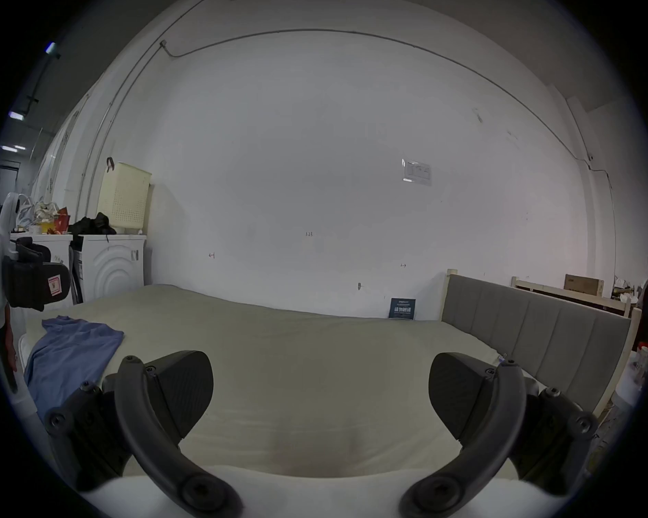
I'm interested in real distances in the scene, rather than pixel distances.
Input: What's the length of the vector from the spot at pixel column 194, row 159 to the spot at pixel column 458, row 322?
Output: 204.0 centimetres
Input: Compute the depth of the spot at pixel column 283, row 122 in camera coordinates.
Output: 110.2 centimetres
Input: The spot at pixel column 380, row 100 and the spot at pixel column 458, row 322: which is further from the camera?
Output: the spot at pixel column 380, row 100
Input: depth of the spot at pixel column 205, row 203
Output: 113.5 centimetres
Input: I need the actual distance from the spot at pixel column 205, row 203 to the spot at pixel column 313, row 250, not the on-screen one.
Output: 81.1 centimetres
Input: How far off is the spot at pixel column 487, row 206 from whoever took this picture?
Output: 114.8 centimetres
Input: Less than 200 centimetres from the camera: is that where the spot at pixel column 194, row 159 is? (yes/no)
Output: yes
